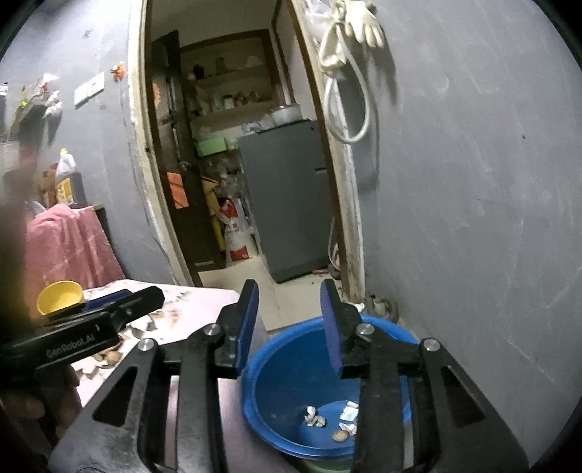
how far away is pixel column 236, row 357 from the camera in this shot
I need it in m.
Seen from the camera, pixel column 236, row 357 lies at a depth of 0.072 metres.
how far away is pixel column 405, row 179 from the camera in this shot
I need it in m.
Seen from the camera, pixel column 405, row 179 lies at a depth of 0.622 metres.
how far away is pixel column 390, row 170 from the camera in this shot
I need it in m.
Seen from the camera, pixel column 390, row 170 lies at a depth of 0.692 metres.
